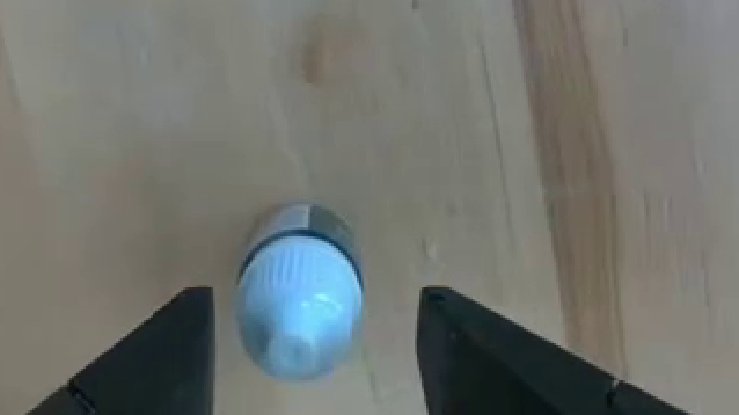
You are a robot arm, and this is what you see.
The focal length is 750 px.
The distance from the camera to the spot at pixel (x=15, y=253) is 13cm.
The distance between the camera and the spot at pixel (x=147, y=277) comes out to 14cm.
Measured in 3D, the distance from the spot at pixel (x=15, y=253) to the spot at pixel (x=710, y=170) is 12cm.
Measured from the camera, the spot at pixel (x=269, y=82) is 13cm away.
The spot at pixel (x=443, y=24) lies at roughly 13cm from the camera.
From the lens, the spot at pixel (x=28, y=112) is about 13cm away.
